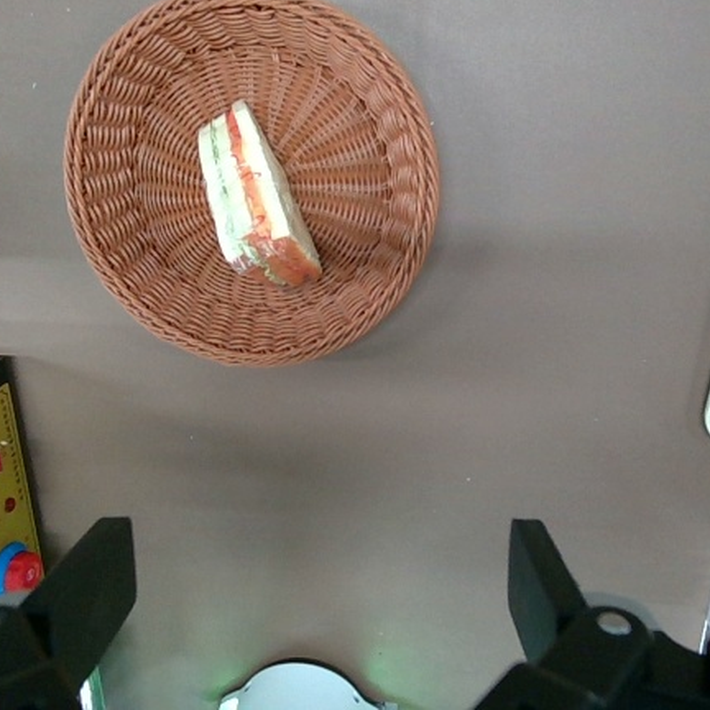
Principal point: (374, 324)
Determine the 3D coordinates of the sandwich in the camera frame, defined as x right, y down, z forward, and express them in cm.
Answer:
-7.6, -6.2, 43.0
